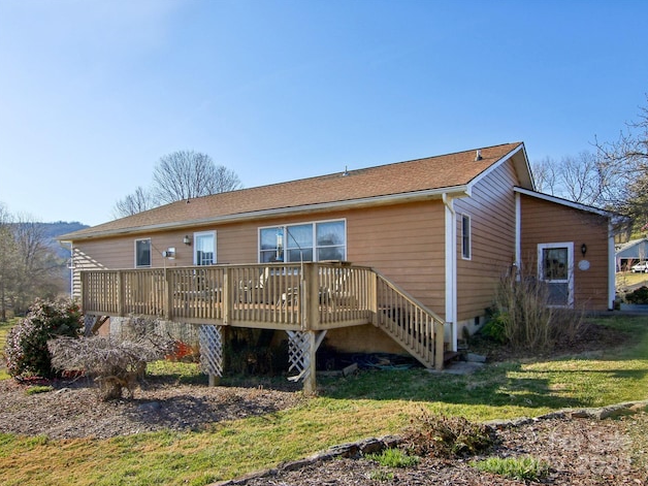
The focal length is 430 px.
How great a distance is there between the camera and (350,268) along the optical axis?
7534mm

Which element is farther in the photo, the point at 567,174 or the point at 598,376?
the point at 567,174

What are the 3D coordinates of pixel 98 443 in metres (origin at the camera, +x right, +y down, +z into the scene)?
(-2.54, 2.26, 4.83)

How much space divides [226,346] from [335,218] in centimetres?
375

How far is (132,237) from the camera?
1455 centimetres

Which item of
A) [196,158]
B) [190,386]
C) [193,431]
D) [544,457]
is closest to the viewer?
[544,457]

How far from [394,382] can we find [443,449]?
3373 mm

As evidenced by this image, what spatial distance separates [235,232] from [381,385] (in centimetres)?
645

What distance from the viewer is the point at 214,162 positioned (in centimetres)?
3565

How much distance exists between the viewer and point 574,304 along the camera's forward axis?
11076 mm

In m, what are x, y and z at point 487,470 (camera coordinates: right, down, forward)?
(1.25, 1.74, 3.27)

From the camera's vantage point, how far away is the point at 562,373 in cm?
672

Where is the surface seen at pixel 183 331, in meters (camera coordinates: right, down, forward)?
(-3.67, 2.31, 11.16)

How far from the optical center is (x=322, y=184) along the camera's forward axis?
12315mm

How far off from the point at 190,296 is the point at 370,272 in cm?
354

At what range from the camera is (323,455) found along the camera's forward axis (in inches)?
145

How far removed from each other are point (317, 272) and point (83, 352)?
3.65 metres

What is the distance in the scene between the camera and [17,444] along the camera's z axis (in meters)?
5.01

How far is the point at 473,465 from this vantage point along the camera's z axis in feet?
11.1

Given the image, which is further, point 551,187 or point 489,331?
point 551,187

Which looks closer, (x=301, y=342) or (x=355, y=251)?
(x=301, y=342)

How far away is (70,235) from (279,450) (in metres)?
15.5

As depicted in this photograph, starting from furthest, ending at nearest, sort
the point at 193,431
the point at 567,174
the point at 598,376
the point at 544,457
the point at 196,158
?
the point at 196,158
the point at 567,174
the point at 598,376
the point at 193,431
the point at 544,457
